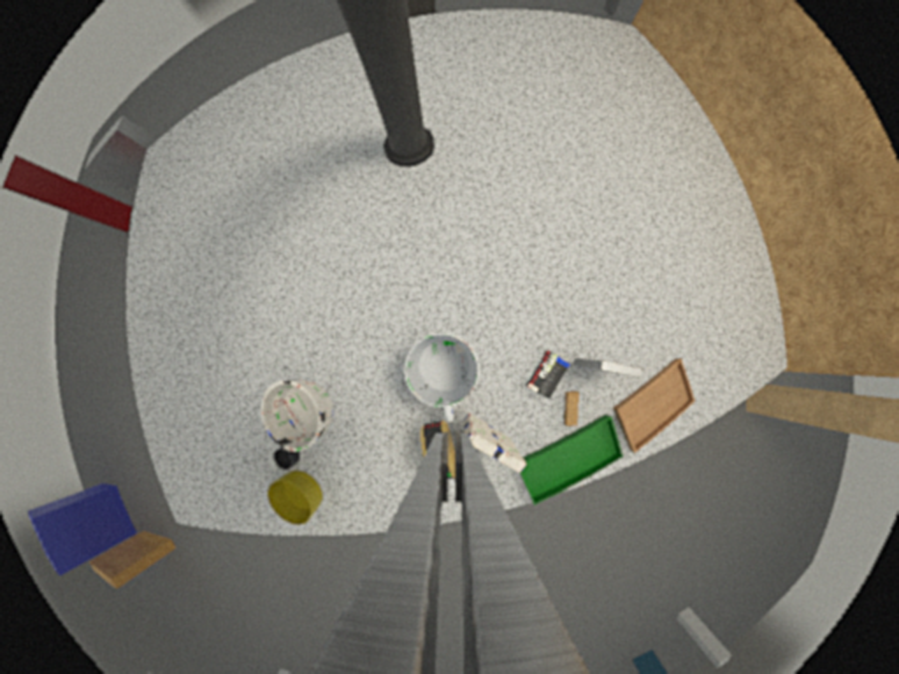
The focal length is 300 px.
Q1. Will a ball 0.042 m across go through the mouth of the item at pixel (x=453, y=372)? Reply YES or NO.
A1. YES

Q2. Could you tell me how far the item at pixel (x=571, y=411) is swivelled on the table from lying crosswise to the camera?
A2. 90°

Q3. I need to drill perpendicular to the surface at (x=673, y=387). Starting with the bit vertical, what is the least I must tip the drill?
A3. 2°

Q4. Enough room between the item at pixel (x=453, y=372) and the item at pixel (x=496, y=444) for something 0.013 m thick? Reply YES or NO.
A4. YES

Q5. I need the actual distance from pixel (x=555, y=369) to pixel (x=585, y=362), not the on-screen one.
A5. 0.049 m

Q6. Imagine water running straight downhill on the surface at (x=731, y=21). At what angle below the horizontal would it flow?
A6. 90°

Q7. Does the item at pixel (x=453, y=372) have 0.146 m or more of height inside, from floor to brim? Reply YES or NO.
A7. NO

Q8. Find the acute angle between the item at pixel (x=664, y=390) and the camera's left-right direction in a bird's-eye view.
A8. 29°

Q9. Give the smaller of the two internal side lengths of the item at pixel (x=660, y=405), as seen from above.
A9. 0.085 m

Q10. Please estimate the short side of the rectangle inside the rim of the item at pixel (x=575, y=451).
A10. 0.076 m

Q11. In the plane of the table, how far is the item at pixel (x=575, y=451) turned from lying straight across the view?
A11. 24°

